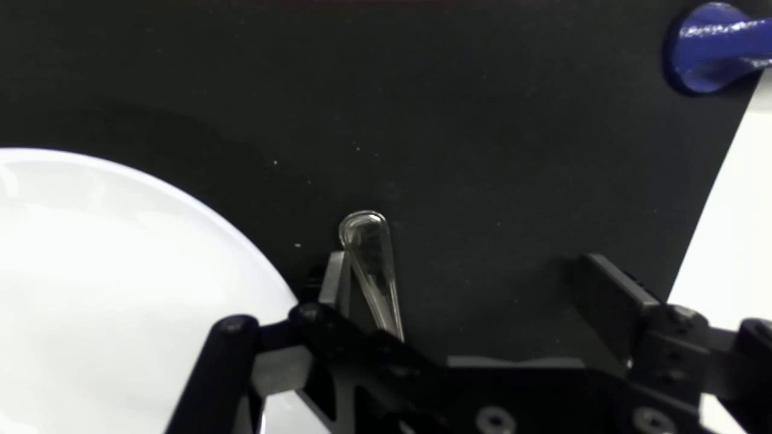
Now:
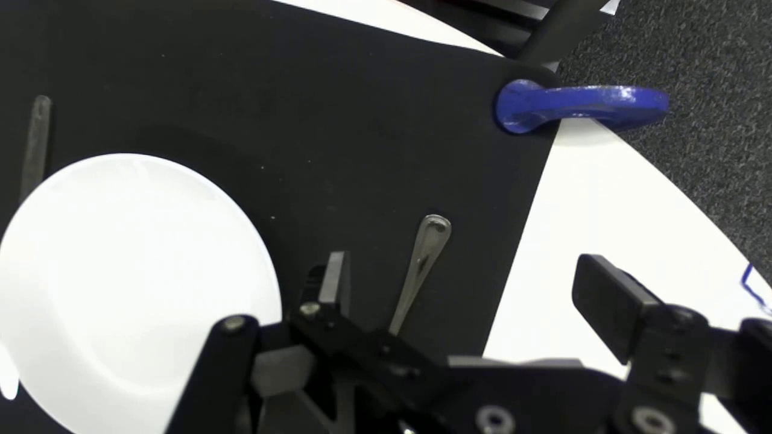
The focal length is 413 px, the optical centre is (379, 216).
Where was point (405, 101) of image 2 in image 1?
[524, 42]
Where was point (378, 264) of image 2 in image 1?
[475, 306]
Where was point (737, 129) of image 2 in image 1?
hidden
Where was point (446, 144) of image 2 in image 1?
[586, 114]
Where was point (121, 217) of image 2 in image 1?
[21, 261]
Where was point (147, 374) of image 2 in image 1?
out of view
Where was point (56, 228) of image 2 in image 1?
out of view
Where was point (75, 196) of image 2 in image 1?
out of view
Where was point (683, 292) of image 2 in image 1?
out of view
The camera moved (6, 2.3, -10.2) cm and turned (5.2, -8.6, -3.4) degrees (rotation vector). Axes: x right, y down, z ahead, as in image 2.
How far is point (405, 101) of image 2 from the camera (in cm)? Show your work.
Same point in image 1: (524, 42)
Lens distortion: small
Corrected for the turn = (524, 42) rotated by (-5.2, 8.6, 3.4) degrees = (601, 85)
Shift in x = 601 - 405 = 196 px
Pixels from centre = 601 - 379 = 222 px
Depth = (focal length * move right - pixels from centre * move ahead) / shift = (413 * 6 - 222 * (-10.2)) / 196 = (2478 - (-2264.4)) / 196 = 4742.4 / 196 = 24.2 cm
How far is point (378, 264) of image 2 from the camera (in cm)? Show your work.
Same point in image 1: (475, 306)
Lens distortion: small
Corrected for the turn = (475, 306) rotated by (-5.2, 8.6, 3.4) degrees = (539, 360)
Shift in x = 539 - 378 = 161 px
Pixels from centre = 539 - 379 = 160 px
Depth = (focal length * move right - pixels from centre * move ahead) / shift = (413 * 6 - 160 * (-10.2)) / 161 = (2478 - (-1632)) / 161 = 4110 / 161 = 25.5 cm
